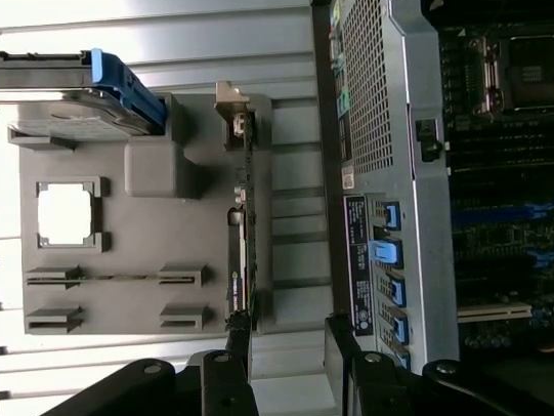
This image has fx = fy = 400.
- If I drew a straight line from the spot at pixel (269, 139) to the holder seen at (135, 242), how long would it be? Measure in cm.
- 15cm
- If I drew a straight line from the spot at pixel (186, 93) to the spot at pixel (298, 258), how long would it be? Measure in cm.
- 17cm
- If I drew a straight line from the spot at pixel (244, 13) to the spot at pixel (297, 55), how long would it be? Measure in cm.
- 6cm
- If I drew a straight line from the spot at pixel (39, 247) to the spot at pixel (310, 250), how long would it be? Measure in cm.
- 23cm
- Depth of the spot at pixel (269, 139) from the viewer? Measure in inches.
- 14in
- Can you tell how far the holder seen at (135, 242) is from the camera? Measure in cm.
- 35cm
